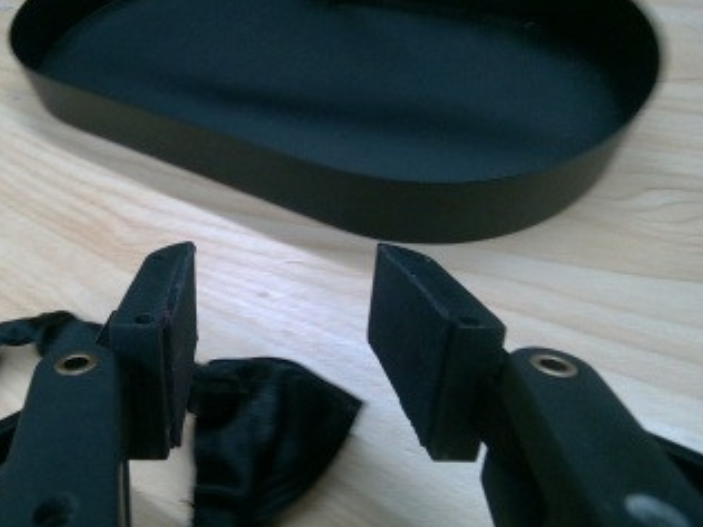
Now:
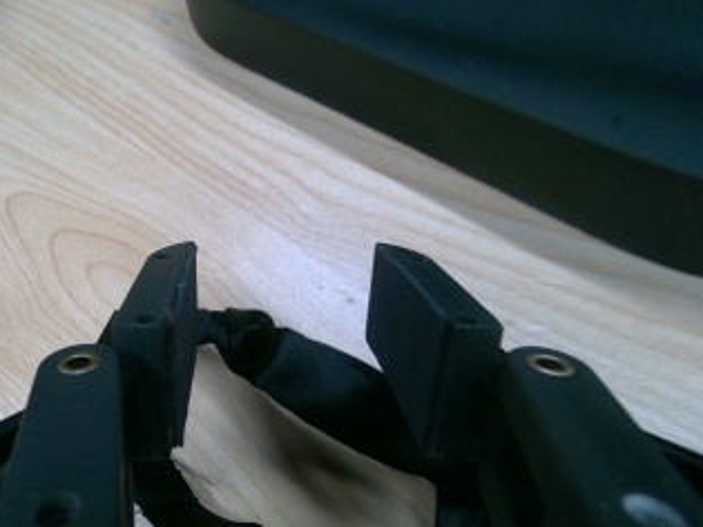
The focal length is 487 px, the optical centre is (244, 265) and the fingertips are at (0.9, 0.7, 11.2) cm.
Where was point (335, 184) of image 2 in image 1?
[144, 211]
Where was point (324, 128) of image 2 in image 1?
[138, 169]
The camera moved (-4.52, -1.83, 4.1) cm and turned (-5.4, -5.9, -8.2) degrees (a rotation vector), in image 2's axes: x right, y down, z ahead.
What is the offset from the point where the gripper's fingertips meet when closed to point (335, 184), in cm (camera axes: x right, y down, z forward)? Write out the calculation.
Same point in image 1: (144, 211)
Lens distortion: small
Corrected for the turn = (144, 211) rotated by (5.4, 5.9, 8.2) degrees = (206, 155)
Parallax in x = 206 − 335 = -129 px
Pixels from centre = 206 − 244 = -38 px
Depth = (focal length × move right − pixels from centre × move ahead) ÷ parallax = (487 × (-4.52) − (-38) × 4.1) ÷ (-129) = (-2201.24 − (-155.8)) ÷ (-129) = -2045.44 ÷ (-129) = 15.9 cm
Right of the camera = (x − centre x) × depth ÷ focal length = (335 − 244) × 15.9 ÷ 487 = 3.0 cm
Down from the camera = (y − centre y) × depth ÷ focal length = (184 − 265) × 15.9 ÷ 487 = -2.6 cm
From the fingertips = (right, down, depth) − fingertips = (3.0, -2.6, 15.9) − (0.9, 0.7, 11.2) = (2.1, -3.3, 4.7) cm
Would closing now pinch that exact spot? no
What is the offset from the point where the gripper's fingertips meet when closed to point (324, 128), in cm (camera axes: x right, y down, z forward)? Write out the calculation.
Same point in image 1: (138, 169)
Lens distortion: small
Corrected for the turn = (138, 169) rotated by (5.4, 5.9, 8.2) degrees = (206, 111)
Parallax in x = 206 − 324 = -118 px
Pixels from centre = 206 − 244 = -38 px
Depth = (focal length × move right − pixels from centre × move ahead) ÷ parallax = (487 × (-4.52) − (-38) × 4.1) ÷ (-118) = (-2201.24 − (-155.8)) ÷ (-118) = -2045.44 ÷ (-118) = 17.3 cm
Right of the camera = (x − centre x) × depth ÷ focal length = (324 − 244) × 17.3 ÷ 487 = 2.8 cm
Down from the camera = (y − centre y) × depth ÷ focal length = (128 − 265) × 17.3 ÷ 487 = -4.9 cm
From the fingertips = (right, down, depth) − fingertips = (2.8, -4.9, 17.3) − (0.9, 0.7, 11.2) = (1.9, -5.6, 6.1) cm
Would closing now pinch that exact spot? no
